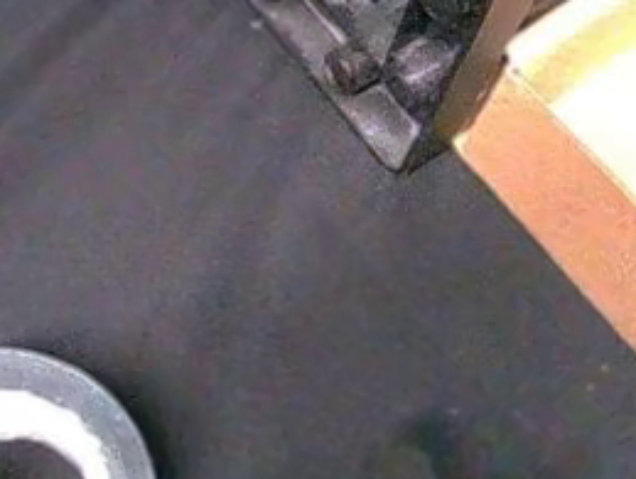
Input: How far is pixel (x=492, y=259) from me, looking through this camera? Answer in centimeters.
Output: I'd say 22.0 centimeters.
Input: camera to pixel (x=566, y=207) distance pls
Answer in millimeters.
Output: Estimated at 208 millimeters.
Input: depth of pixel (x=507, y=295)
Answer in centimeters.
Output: Depth: 21.8 centimeters.
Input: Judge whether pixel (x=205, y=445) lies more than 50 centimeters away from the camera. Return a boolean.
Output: False
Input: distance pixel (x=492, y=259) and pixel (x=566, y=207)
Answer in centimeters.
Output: About 2.1 centimeters, straight-line.
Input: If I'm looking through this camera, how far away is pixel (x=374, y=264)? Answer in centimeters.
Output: Looks like 21.7 centimeters.
